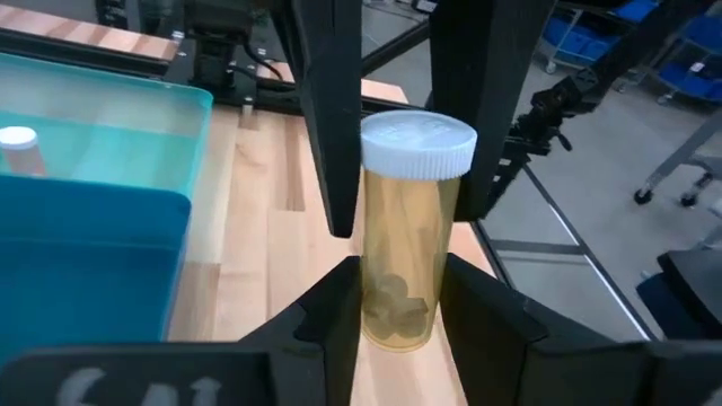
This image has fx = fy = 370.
How far off is pixel column 99, row 267 from whoever took this picture in millimeters?

roughly 318 millimetres

Depth to pixel column 387, row 236, please. In millimeters, please.

roughly 85 millimetres

What is the depth value of pixel column 64, row 156 in millimeters?

roughly 399 millimetres

